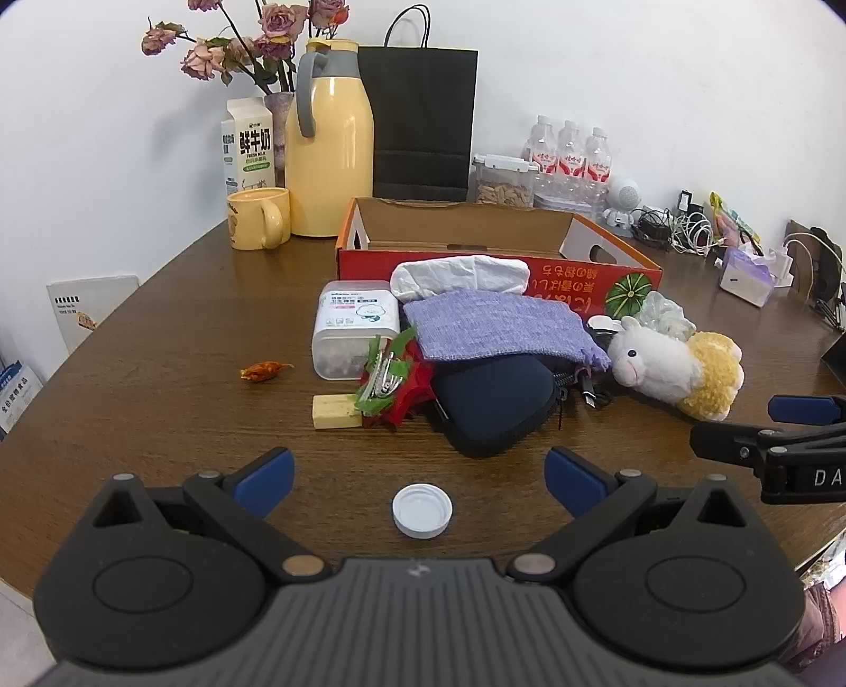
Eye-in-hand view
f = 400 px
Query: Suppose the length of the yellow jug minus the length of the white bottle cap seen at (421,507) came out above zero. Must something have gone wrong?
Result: No
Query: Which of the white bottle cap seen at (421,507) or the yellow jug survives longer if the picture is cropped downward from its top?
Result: The white bottle cap
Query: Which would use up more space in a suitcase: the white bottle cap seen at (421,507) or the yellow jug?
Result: The yellow jug
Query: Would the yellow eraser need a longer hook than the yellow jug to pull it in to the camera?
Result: No
